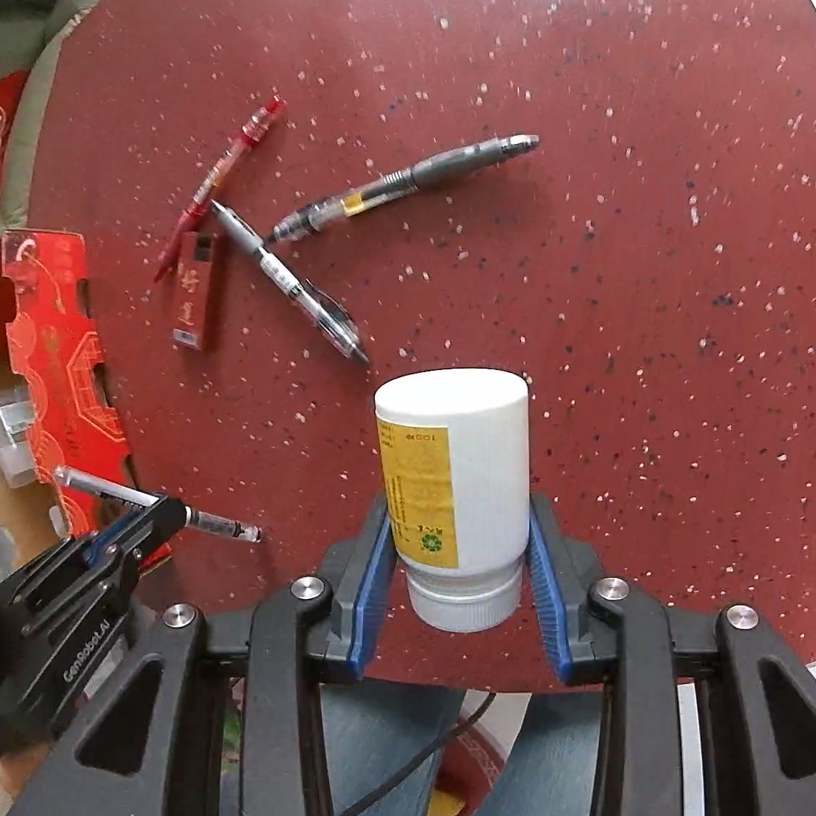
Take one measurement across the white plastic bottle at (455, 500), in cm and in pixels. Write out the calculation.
True span ≈ 3.2 cm
Endpoints: (387, 502), (528, 499)
Span in the image = √((528 − 387)² + (502 − 499)²) = 141 px
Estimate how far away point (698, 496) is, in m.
0.171
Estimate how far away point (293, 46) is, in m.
0.187
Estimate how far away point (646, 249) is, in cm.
16.3
